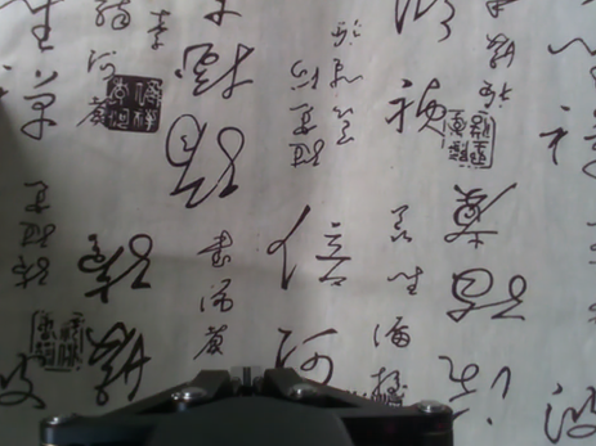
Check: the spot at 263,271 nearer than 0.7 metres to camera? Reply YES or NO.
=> YES.
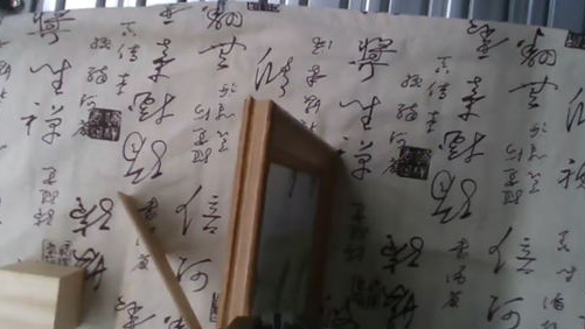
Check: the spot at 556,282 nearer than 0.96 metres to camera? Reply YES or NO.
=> YES.
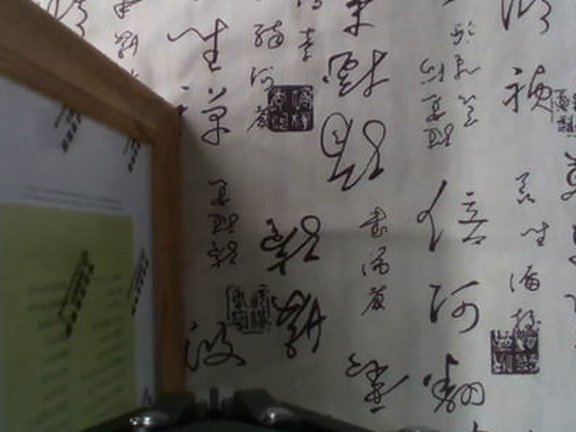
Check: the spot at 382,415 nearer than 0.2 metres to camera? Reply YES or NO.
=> NO.
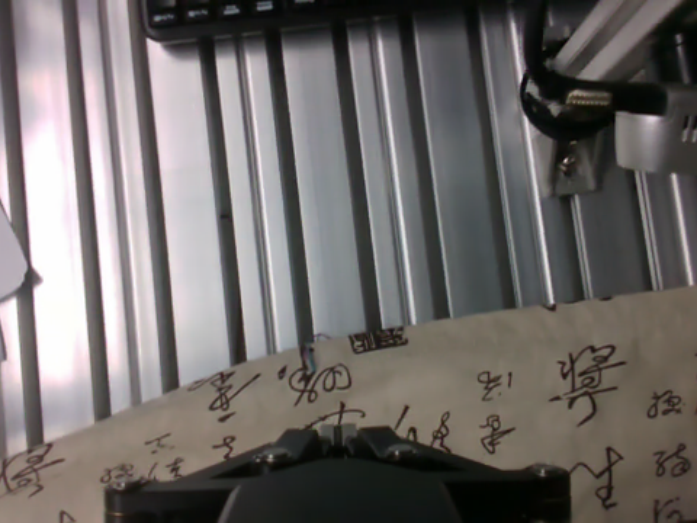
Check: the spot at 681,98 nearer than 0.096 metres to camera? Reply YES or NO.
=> NO.
